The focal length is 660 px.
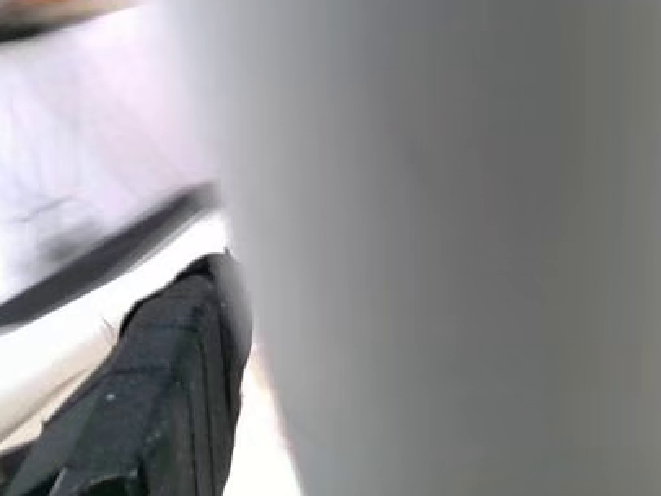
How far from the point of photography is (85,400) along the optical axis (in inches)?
2.73

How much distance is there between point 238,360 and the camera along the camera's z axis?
0.091 metres

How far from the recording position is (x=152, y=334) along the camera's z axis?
0.077m

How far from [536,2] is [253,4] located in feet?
0.082

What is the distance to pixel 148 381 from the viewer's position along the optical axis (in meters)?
0.070

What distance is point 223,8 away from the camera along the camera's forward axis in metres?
0.060

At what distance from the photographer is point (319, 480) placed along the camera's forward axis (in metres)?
0.069

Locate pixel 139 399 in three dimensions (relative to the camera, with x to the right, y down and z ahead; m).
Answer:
(-0.019, 0.015, 0.068)

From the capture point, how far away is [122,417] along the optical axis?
0.217 feet

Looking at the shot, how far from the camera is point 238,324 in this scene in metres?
0.090

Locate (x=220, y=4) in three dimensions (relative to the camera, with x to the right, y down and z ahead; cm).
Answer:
(-1.0, -2.2, 5.9)

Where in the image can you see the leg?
(481, 195)
